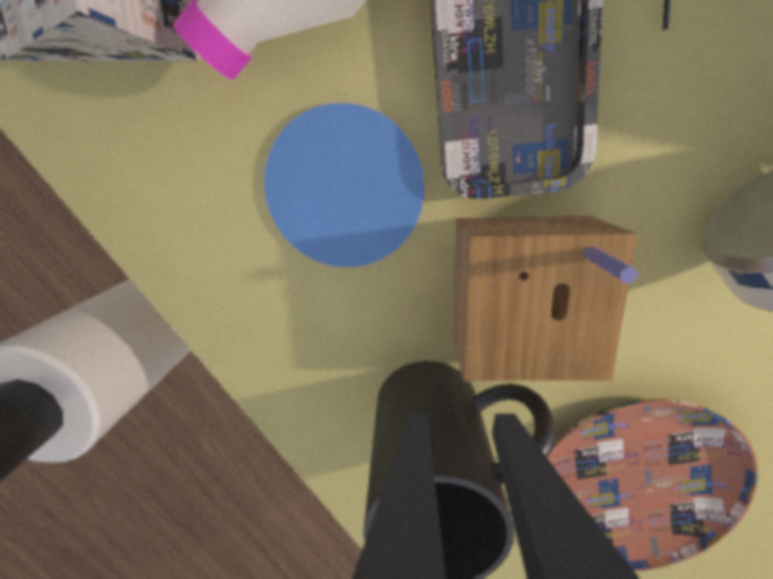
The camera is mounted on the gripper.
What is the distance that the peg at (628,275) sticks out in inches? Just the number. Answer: 1.3
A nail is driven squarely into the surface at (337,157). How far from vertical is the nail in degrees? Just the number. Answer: 0
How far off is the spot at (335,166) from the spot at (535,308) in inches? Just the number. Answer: 5.1
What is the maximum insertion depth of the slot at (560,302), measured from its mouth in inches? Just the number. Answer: 0.5
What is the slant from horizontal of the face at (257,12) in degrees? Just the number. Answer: 49
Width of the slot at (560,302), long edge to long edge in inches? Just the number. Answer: 0.3
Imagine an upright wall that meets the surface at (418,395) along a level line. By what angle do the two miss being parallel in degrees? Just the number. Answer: 0
